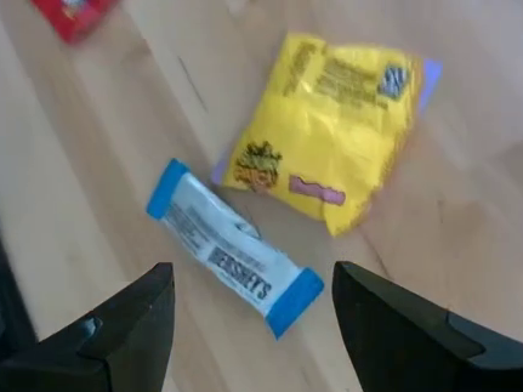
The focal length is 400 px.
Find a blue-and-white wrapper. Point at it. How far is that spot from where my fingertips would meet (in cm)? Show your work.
Where the fingertips would meet: at (266, 283), depth ≈ 10.9 cm
Blue-and-white wrapper: at (232, 248), depth ≈ 17.2 cm
Ahead = object depth - fingertip depth = 17.2 - 10.9 = 6.3 cm
Right of the fingertips ≈ -0.9 cm
Down from the fingertips ≈ -0.5 cm
Straight-line distance = sqrt(ahead^2 + right^2 + down^2) = sqrt(6.3^2 + (-0.9)^2 + (-0.5)^2) = 6.4 cm
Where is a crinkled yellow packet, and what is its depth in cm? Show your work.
Location: (334, 143)
Edge pixels: (290, 205), (365, 45)
Apparent span = sqrt((365 - 290)^2 + (205 - 45)^2) = 177 px
Real span ≈ 6.9 cm
Distance from the camera = focal length * real span / apparent span = 400 * 6.9 / 177 = 15.6 cm
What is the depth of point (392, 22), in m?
0.170
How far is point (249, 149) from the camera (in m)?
0.168
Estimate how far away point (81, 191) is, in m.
0.223
